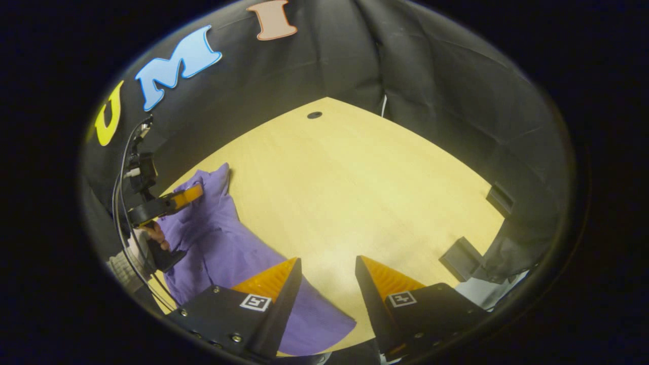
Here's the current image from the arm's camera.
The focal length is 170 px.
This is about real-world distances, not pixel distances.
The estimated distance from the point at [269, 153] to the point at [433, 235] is 44.5 cm.
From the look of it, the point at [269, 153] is 43.7 cm from the camera.
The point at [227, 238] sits 27.4 cm from the camera.
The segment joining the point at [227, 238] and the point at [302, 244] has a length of 16.2 cm.
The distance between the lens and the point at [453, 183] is 24.4 cm.
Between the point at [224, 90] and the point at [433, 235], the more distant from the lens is the point at [224, 90].
